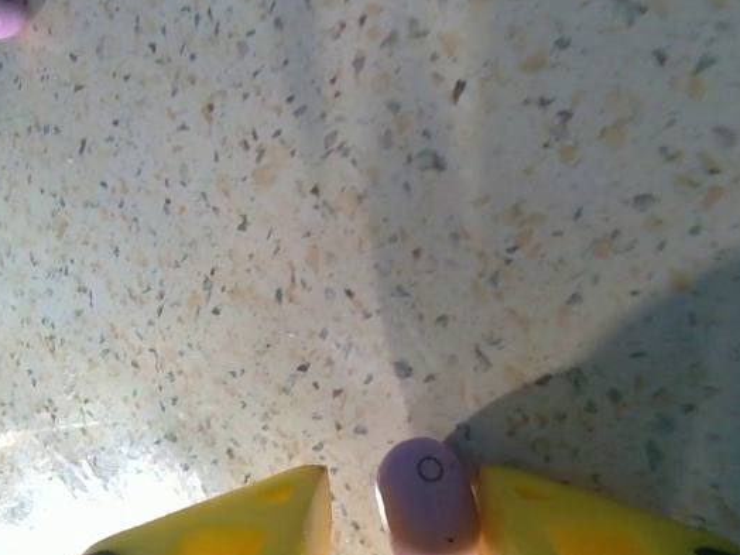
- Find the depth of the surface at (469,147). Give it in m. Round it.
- 0.09 m.
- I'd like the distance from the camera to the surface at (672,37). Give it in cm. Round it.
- 7 cm.
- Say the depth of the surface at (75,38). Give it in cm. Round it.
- 14 cm.
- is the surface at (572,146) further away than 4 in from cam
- Nope.
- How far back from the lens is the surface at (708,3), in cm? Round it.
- 7 cm.
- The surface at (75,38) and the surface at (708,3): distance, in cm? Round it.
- 14 cm.
